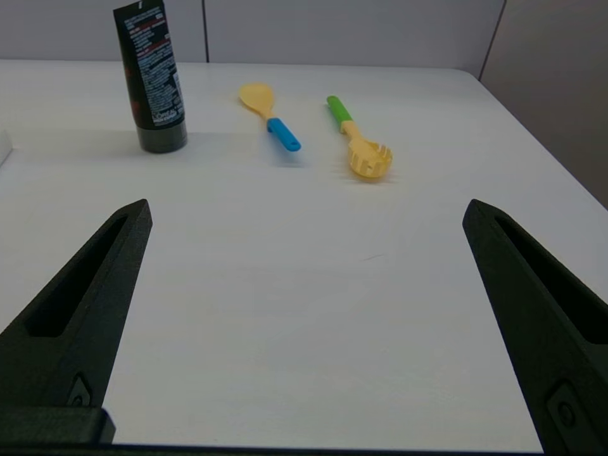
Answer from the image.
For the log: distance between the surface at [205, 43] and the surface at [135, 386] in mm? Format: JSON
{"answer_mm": 530}
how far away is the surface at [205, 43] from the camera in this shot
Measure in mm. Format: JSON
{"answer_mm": 596}
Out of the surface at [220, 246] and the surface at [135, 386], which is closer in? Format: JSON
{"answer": "surface at [135, 386]"}
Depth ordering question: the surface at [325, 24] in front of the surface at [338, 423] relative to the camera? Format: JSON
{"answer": false}
